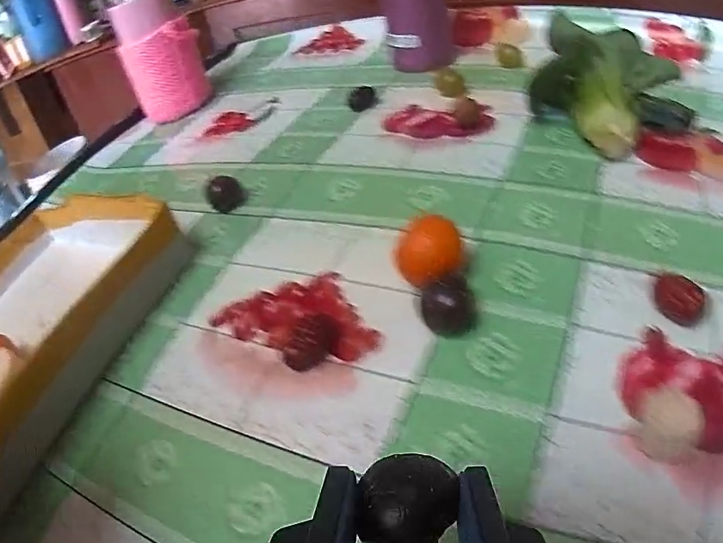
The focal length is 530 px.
<question>Tearing strips off a print of this image starting at its top, which of the pink-sleeved jar or the tan fruit at [667, 417] is torn away first?</question>
<answer>the pink-sleeved jar</answer>
<question>If I poke the right side of the dark round fruit at [406, 516], as seen in the image, does it move closer to the pink-sleeved jar?</question>
<answer>yes</answer>
<question>In an upside-down mirrored copy of this picture, flipped only top to bottom, which half holds the bok choy: left or right?</question>
<answer>right</answer>
<question>Which way would a fan aimed from the dark plum at the bok choy push the air, right or left as seen by the camera?</question>
<answer>right</answer>
<question>If the pink-sleeved jar were pushed to the right in the image, would it end up nearer the photo's centre?</question>
<answer>yes</answer>
<question>Suppose the picture is drawn on a screen starting at its top row. Which shows up first, the tan fruit at [667, 417] or the bok choy?</question>
<answer>the bok choy</answer>
